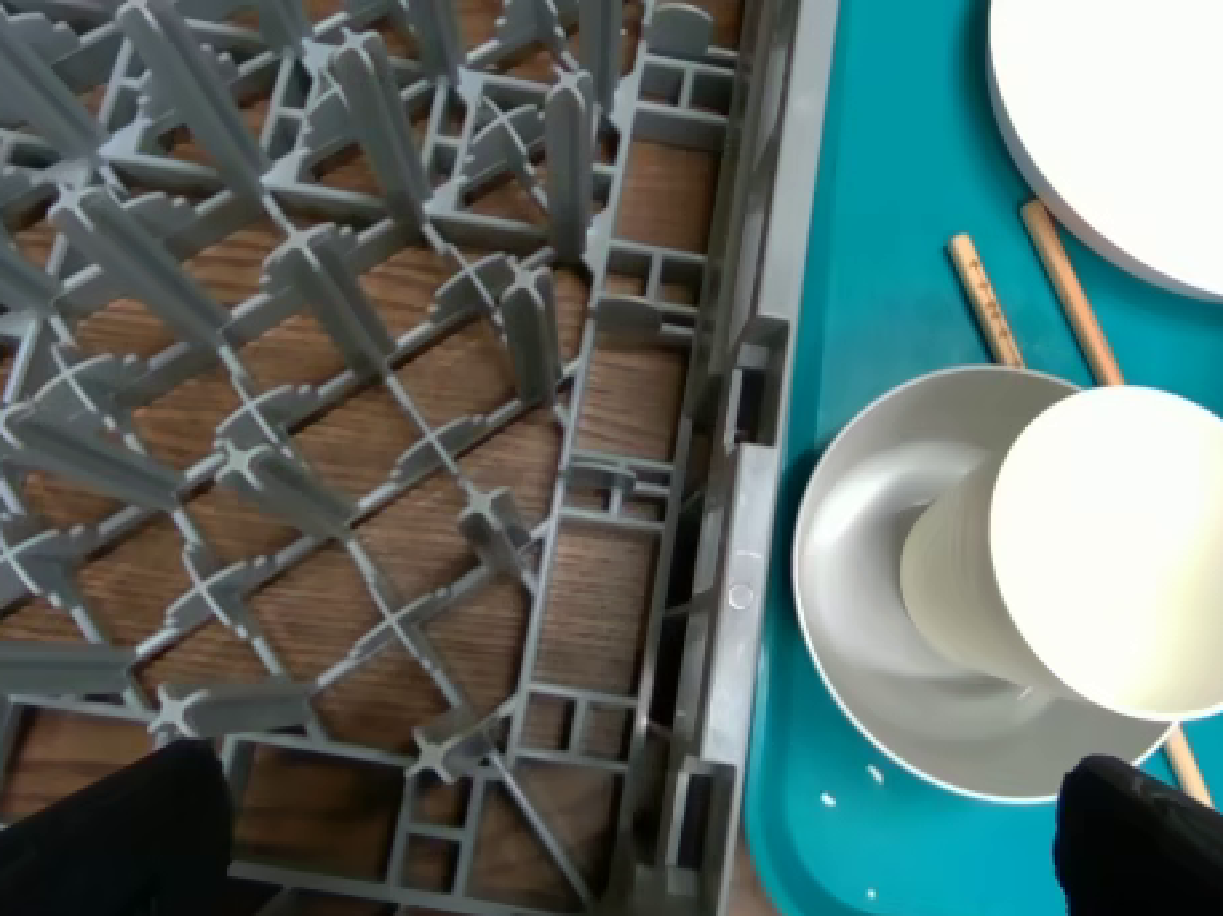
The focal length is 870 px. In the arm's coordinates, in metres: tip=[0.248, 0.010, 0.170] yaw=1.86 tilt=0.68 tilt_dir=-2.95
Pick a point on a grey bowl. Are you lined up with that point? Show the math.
Grey bowl: pixel (885, 588)
Spot straight below the gripper: (596, 720)
Offset right in the image ≈ 0.092 m
Offset up in the image ≈ 0.042 m
Image right, in the arm's axes = (cos(yaw), sin(yaw)) = (cos(1.86), sin(1.86)) = (-0.285, 0.958)
Image up, in the arm's axes = (-sin(yaw), cos(yaw)) = (-0.958, -0.285)
Move = offset right × image right + offset up × image up = 0.092 × (-0.285, 0.958) + 0.042 × (-0.958, -0.285) = (-0.066, 0.076) m
New position = tip + move = (0.248, 0.010) + (-0.066, 0.076) = (0.182, 0.086) m
Distance to move = √((-0.066)² + 0.076²) = 0.101 m
Lined up (within 0.02 m)? 0.101 ≥ 0.02, so no
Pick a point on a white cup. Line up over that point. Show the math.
White cup: pixel (1138, 546)
Spot straight below the gripper: (596, 720)
Offset right in the image ≈ 0.126 m
Offset up in the image ≈ 0.044 m
Image right, in the arm's axes = (cos(yaw), sin(yaw)) = (cos(1.86), sin(1.86)) = (-0.285, 0.958)
Image up, in the arm's axes = (-sin(yaw), cos(yaw)) = (-0.958, -0.285)
Move = offset right × image right + offset up × image up = 0.126 × (-0.285, 0.958) + 0.044 × (-0.958, -0.285) = (-0.078, 0.108) m
New position = tip + move = (0.248, 0.010) + (-0.078, 0.108) = (0.170, 0.118) m
Distance to move = √((-0.078)² + 0.108²) = 0.133 m
Lined up already (within 0.02 m)? 0.133 ≥ 0.02, so no
